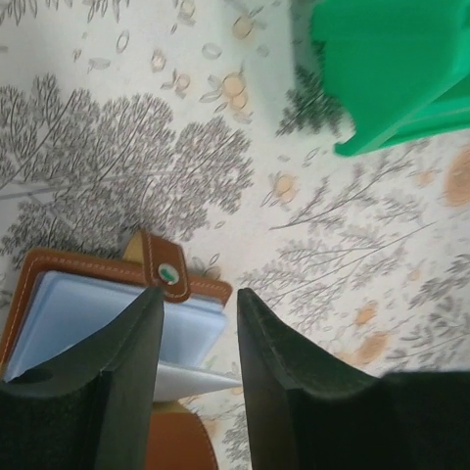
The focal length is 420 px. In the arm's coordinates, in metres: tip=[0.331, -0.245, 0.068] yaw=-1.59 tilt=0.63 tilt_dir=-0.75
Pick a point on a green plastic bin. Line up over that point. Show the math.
Green plastic bin: at (442, 66)
Spot straight below the gripper: (158, 246)
Gap right in the picture: about 0.081 m
Gap up in the picture: about 0.075 m
Picture right, in the arm's axes = (cos(yaw), sin(yaw)) = (cos(-1.59), sin(-1.59)) = (-0.019, -1.000)
Picture up, in the arm's axes = (-sin(yaw), cos(yaw)) = (1.000, -0.019)
Move = gap right * picture right + gap up * picture up = 0.081 * (-0.019, -1.000) + 0.075 * (1.000, -0.019) = (0.073, -0.082) m
Target = tip + move = (0.331, -0.245) + (0.073, -0.082) = (0.404, -0.327) m
Length of the move = sqrt(0.073^2 + (-0.082)^2) = 0.110 m
Lined up to begin with (within 0.02 m)? 0.110 >= 0.02, so no
